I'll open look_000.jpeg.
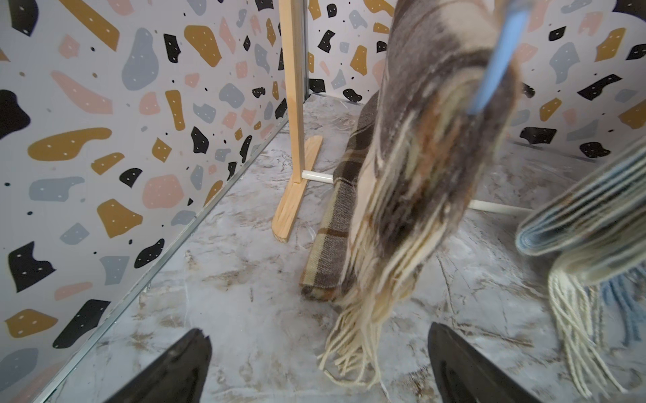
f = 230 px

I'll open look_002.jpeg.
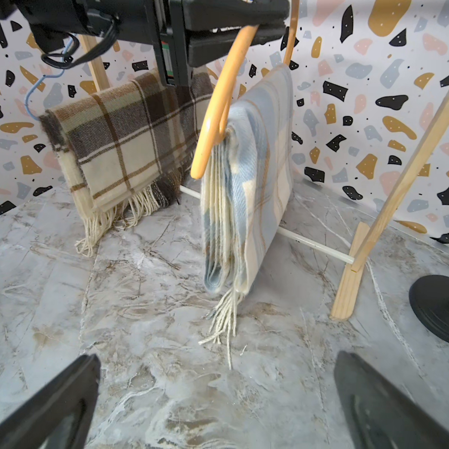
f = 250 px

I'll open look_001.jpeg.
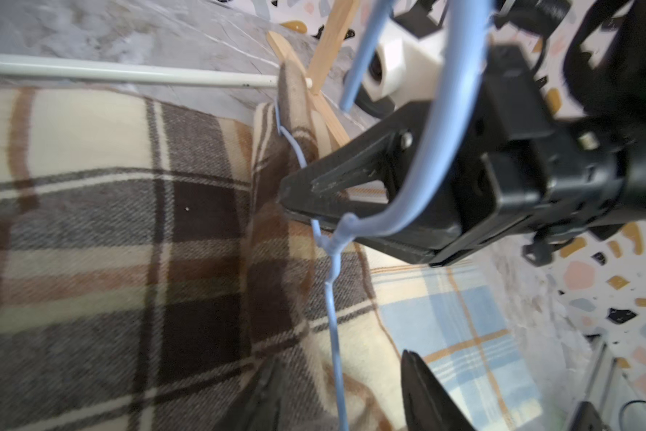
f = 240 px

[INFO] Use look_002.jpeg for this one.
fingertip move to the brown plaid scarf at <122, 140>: 182 millimetres to the left, 9 millimetres up, 409 millimetres forward.
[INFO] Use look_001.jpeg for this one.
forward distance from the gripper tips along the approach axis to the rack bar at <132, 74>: 203 millimetres.
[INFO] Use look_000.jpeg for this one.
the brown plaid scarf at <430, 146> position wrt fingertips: 40 millimetres to the right, 70 millimetres up, 19 millimetres forward.
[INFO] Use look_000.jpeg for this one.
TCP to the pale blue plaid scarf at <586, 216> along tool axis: 129 millimetres.
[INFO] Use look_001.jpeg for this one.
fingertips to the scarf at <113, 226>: 139 millimetres to the left, 22 millimetres up, 69 millimetres forward.
